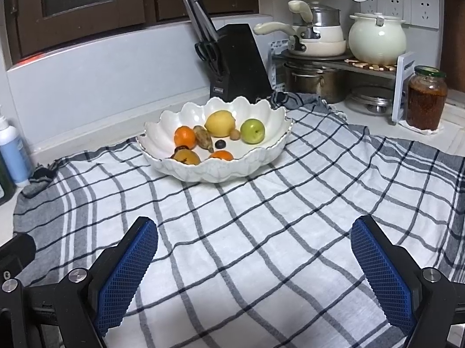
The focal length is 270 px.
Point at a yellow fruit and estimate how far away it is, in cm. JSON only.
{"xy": [220, 123], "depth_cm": 55.3}
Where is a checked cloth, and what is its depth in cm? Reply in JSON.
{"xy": [250, 236], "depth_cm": 33.2}
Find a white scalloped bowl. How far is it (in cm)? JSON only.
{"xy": [162, 129], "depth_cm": 54.4}
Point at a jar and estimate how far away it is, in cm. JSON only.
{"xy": [427, 98], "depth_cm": 52.8}
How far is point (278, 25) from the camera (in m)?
0.62
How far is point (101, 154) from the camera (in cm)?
54.1
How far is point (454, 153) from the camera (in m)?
0.47
